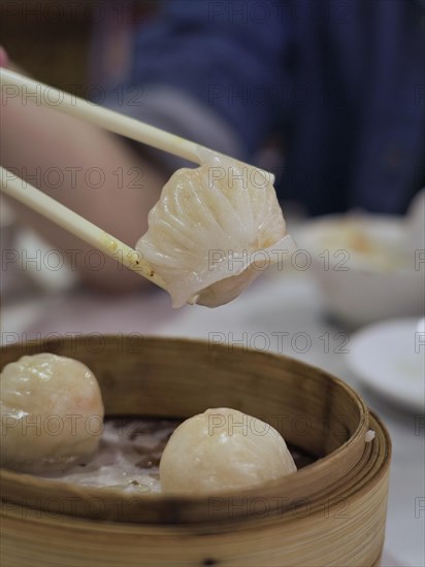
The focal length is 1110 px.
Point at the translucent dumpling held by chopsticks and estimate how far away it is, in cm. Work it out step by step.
Position in the image: (214, 231)
Opposite edges: (170, 295), (259, 171)
Apparent size = √((259 - 170)² + (295 - 171)²) = 153 px
True size ≈ 4.5 cm
Distance from the camera = focal length · true size / apparent size = 1110 · 4.5 / 153 = 32.6 cm
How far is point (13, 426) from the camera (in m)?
0.338
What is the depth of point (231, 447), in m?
0.304
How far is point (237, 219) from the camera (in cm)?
32.8
